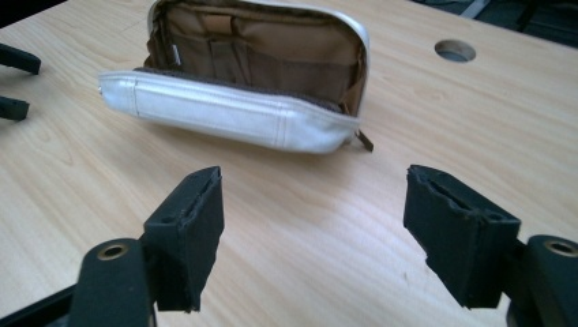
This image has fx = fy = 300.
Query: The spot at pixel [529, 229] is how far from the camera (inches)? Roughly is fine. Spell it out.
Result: nine inches
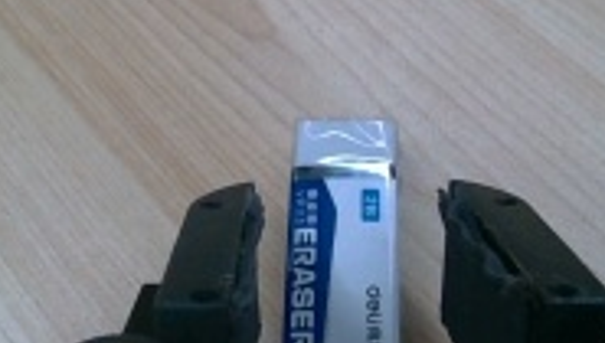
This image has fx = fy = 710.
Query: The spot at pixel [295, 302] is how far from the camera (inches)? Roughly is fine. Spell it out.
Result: four inches
